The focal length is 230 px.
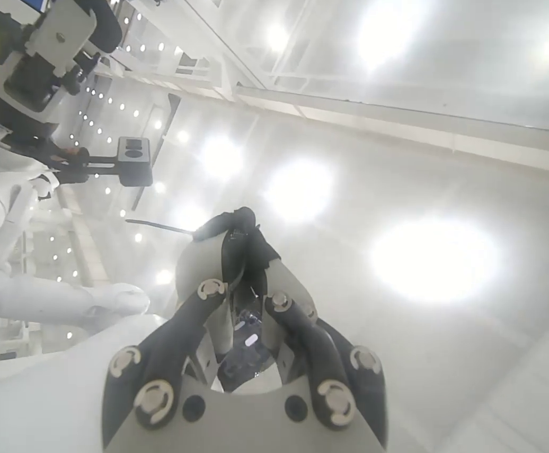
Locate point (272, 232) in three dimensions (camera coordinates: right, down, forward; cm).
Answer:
(-8.0, 14.7, 502.6)

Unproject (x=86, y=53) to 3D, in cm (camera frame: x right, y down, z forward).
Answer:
(-16.0, -14.5, 19.3)

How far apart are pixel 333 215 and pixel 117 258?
5.379 metres

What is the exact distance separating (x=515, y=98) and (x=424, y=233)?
1.941 metres

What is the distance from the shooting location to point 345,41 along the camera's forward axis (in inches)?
172.97

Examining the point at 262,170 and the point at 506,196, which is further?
the point at 262,170

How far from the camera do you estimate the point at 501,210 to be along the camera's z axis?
371.9cm

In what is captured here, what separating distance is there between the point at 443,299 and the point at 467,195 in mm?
1626

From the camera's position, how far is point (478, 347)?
375.5 cm

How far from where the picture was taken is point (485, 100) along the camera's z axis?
3526mm

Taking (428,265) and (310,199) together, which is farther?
(310,199)

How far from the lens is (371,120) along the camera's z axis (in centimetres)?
418.7

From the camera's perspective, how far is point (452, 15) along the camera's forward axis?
3.629m

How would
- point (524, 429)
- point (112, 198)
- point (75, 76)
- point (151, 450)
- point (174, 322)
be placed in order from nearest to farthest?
point (151, 450)
point (174, 322)
point (75, 76)
point (524, 429)
point (112, 198)

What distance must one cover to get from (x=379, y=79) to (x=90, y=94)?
274.20 inches

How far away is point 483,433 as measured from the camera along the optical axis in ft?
11.996

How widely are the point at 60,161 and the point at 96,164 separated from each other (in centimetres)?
3.1

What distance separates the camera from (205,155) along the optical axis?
564.6 centimetres

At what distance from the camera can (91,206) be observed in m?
5.933

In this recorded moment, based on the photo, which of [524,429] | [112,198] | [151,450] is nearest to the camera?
[151,450]

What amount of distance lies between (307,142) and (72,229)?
19.442ft

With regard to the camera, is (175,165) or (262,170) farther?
(175,165)

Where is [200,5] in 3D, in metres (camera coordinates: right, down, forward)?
(-1.481, -4.240, 4.693)
